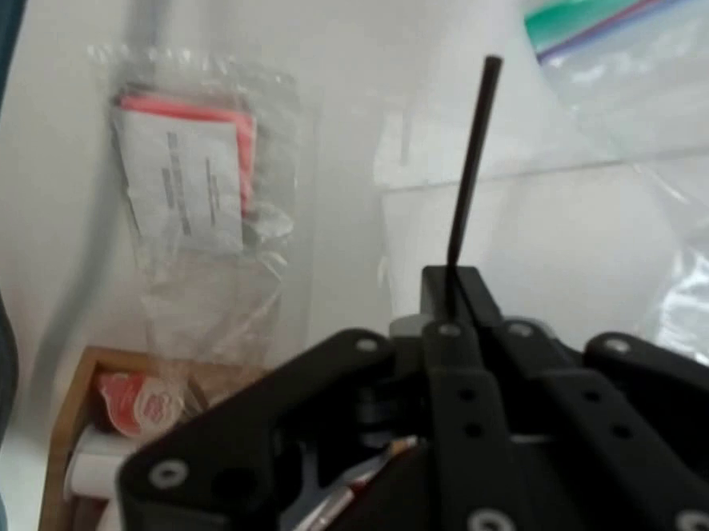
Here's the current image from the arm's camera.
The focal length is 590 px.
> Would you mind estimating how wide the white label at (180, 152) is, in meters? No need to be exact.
0.04
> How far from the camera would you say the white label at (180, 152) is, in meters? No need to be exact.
0.20
